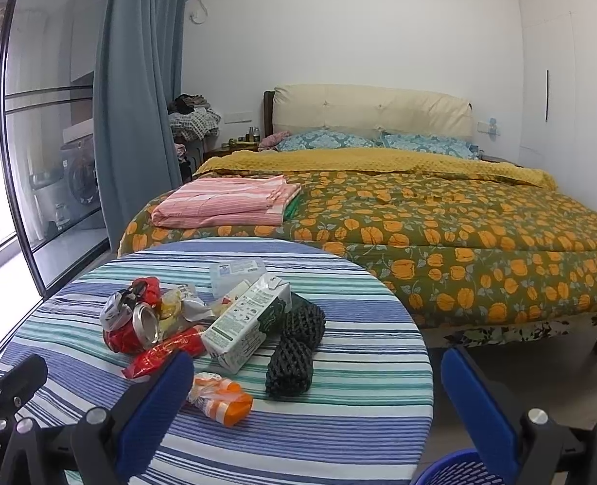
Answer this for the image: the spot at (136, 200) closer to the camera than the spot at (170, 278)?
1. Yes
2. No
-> 2
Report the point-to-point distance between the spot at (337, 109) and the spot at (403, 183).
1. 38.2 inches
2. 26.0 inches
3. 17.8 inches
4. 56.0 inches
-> 4
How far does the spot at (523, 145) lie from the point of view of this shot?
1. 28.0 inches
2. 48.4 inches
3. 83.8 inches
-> 3
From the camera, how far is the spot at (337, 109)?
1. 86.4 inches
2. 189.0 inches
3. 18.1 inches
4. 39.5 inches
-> 1
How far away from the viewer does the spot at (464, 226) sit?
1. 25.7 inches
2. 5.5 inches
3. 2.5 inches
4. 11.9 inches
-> 1
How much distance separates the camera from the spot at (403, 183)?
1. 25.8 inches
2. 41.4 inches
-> 2
